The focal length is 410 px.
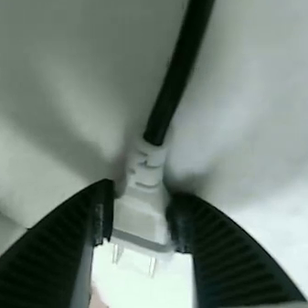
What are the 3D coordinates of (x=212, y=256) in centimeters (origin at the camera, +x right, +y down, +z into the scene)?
(1.4, 2.4, 9.8)

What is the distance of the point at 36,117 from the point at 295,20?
7.1 cm

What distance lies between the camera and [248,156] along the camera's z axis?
10.0cm

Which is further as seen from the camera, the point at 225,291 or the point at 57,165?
the point at 57,165

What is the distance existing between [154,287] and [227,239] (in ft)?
0.215

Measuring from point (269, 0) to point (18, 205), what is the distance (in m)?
0.105

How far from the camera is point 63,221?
0.108m

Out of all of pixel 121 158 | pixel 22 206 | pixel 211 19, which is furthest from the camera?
pixel 22 206

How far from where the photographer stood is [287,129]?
0.299 ft

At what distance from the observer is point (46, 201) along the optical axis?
0.136m

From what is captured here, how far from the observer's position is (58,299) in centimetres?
8.5

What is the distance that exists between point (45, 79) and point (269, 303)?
0.072m

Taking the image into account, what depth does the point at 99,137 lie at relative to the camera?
11.0 centimetres

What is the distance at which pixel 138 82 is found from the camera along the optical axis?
9.5cm

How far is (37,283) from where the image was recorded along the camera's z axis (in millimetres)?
88

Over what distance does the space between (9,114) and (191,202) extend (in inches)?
2.20

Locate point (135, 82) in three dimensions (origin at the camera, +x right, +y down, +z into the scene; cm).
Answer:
(-0.4, -1.7, 9.5)

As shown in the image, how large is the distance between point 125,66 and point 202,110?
20mm

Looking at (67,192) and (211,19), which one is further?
(67,192)

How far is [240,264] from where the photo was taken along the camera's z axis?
0.094 m

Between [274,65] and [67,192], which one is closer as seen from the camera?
[274,65]

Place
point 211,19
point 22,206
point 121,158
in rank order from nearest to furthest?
1. point 211,19
2. point 121,158
3. point 22,206

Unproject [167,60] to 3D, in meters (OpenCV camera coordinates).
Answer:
(0.003, -0.020, 0.089)
